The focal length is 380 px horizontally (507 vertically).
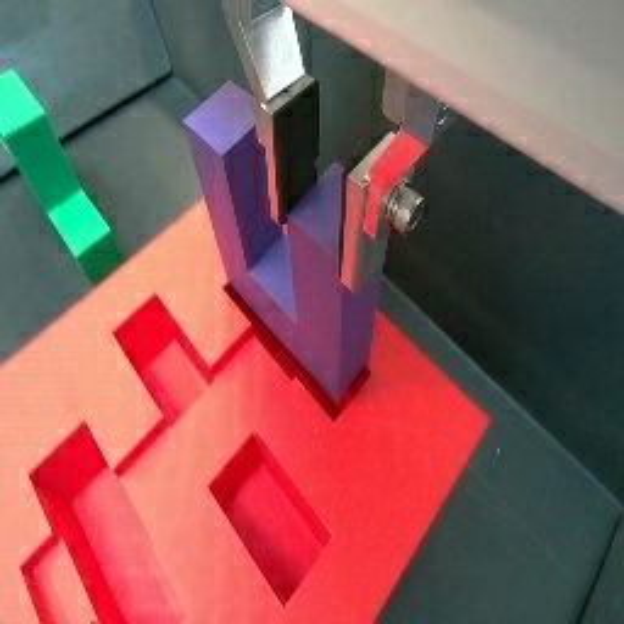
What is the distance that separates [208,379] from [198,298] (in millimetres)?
42

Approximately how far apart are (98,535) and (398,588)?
186 millimetres

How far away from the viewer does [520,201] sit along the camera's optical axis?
23.1 cm

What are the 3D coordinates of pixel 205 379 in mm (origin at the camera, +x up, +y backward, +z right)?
(-36, -271, -71)

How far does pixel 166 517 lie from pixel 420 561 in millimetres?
153

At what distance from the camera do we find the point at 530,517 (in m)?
0.24

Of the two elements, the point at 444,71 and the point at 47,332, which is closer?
the point at 444,71

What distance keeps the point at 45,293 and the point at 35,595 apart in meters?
0.20

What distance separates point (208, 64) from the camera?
402 millimetres

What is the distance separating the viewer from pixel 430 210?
275 mm

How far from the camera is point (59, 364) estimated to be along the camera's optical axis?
23.5cm

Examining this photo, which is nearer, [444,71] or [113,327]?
[444,71]

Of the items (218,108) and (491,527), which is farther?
(491,527)

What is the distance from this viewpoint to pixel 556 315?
24.0 centimetres

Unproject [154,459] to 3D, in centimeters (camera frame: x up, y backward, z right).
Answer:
(-6.4, -21.8, -8.6)

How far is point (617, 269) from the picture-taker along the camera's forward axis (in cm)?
20.7

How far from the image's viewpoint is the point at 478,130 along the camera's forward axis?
0.749 ft

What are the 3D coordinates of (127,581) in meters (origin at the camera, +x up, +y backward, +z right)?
(-0.120, -0.223, -0.105)

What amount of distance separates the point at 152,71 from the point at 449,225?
0.38 meters

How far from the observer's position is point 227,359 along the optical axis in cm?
24.3

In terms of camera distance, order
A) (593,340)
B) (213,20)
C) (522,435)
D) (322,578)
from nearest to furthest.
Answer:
(322,578), (593,340), (522,435), (213,20)

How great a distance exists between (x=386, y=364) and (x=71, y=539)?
0.638 feet

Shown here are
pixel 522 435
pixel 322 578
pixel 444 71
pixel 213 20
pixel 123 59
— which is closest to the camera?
pixel 444 71
